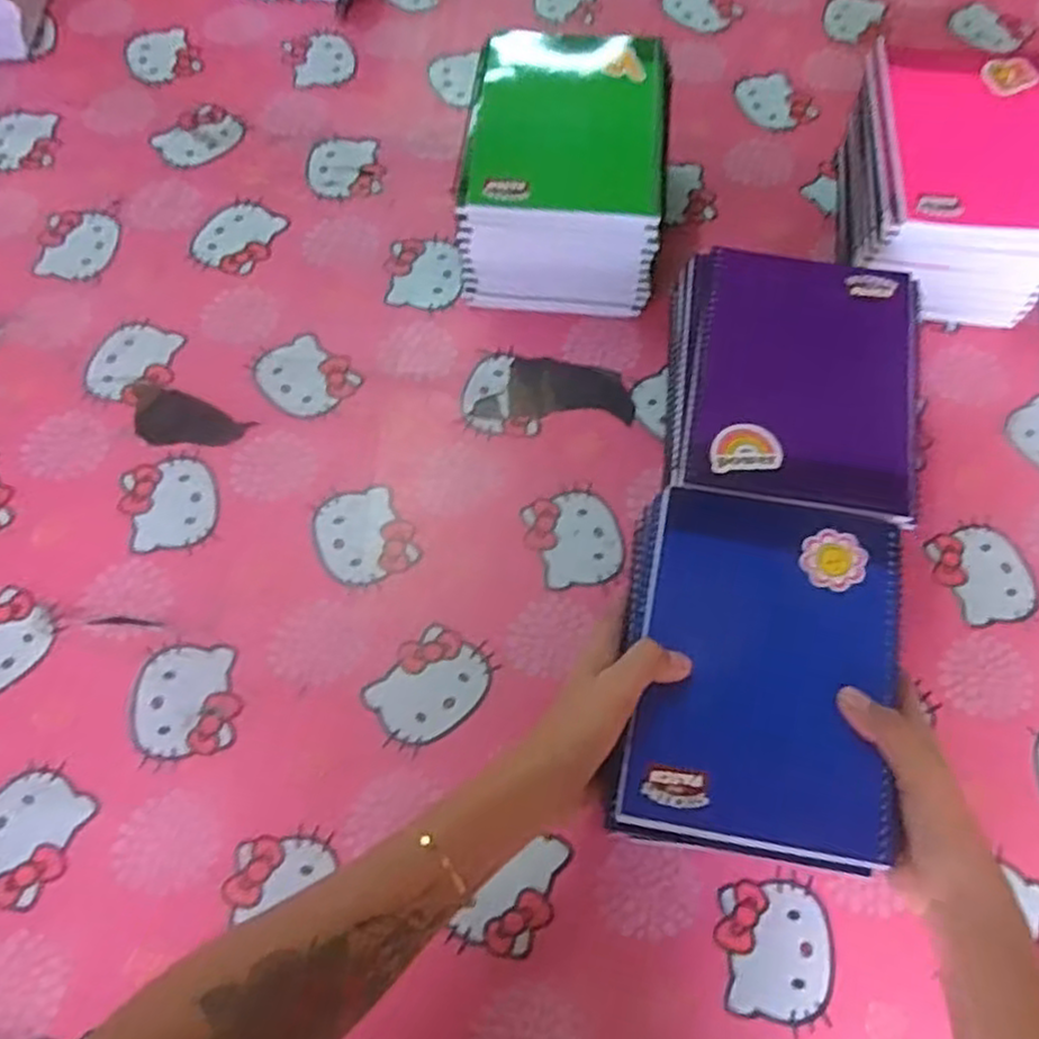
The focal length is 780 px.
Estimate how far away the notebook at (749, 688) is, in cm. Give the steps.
Endpoints: (759, 498), (759, 857)
Physical span ~ 20.9 cm
Span in the image = 857 - 498 = 359 px
Depth = focal length * physical span / span in the image = 780 * 20.9 / 359 = 45.4 cm
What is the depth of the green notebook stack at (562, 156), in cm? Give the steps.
Endpoints: (562, 34), (562, 313)
Physical span ~ 23.9 cm
Span in the image = 313 - 34 = 279 px
Depth = focal length * physical span / span in the image = 780 * 23.9 / 279 = 66.8 cm
